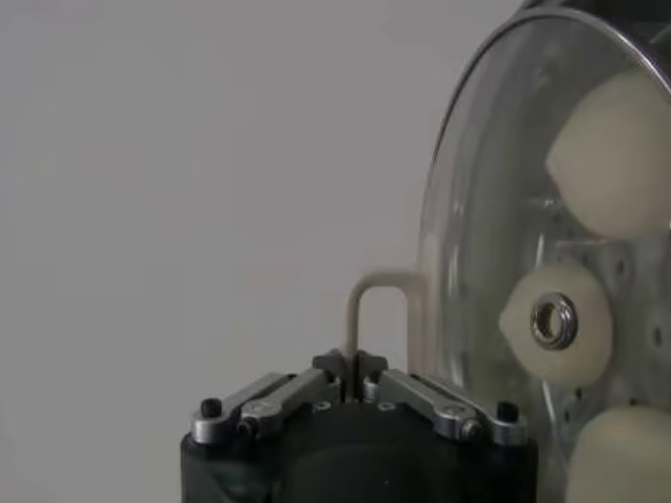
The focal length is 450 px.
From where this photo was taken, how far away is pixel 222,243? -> 49.9 centimeters.
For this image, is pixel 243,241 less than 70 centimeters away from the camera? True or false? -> True.
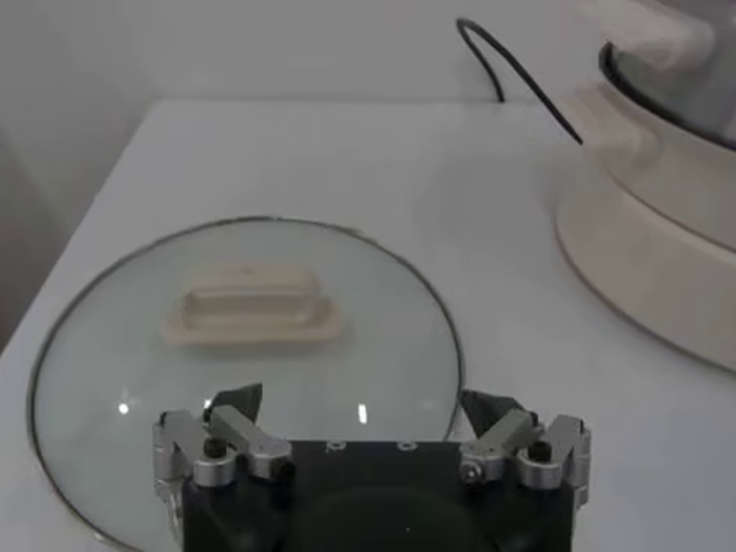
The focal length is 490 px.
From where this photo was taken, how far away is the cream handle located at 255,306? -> 31.4 centimeters.
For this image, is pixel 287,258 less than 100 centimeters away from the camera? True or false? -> True.
